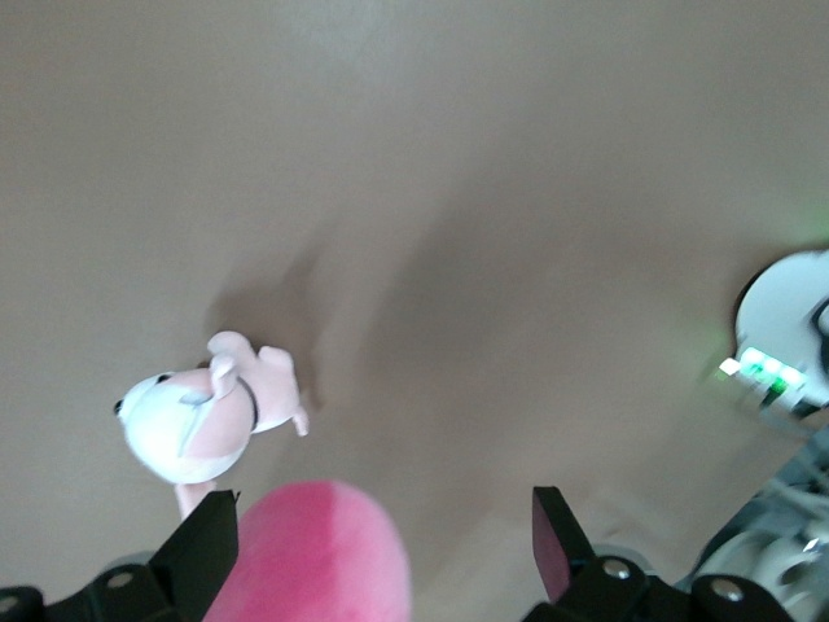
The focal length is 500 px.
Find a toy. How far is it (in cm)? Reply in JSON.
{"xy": [191, 421], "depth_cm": 42.1}
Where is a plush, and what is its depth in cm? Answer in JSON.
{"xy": [320, 557], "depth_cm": 29.5}
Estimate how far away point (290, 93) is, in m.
0.493
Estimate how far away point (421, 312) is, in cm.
58.5
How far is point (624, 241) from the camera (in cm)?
58.4
